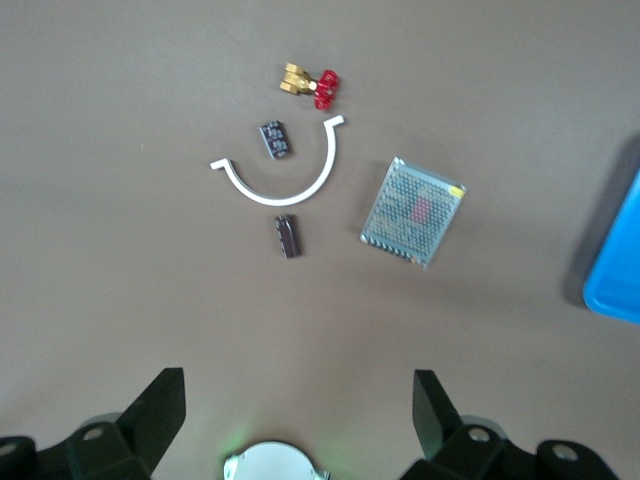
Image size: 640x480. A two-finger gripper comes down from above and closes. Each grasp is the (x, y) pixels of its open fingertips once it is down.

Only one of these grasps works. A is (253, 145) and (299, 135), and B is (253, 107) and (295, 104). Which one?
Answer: A

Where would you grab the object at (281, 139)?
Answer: [[260, 145], [291, 133]]

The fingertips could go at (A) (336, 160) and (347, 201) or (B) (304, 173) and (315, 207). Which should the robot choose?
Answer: B

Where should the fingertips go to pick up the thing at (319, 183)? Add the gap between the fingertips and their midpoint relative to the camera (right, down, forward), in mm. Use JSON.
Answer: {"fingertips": [[293, 187], [300, 206]], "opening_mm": 29, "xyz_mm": [-38, -69, 572]}

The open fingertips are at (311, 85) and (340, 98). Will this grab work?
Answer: Yes

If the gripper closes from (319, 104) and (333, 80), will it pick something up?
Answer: No

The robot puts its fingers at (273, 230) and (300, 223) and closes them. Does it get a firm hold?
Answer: Yes

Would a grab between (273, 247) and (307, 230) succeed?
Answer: Yes

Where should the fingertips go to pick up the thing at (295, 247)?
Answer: [[275, 238], [303, 231]]

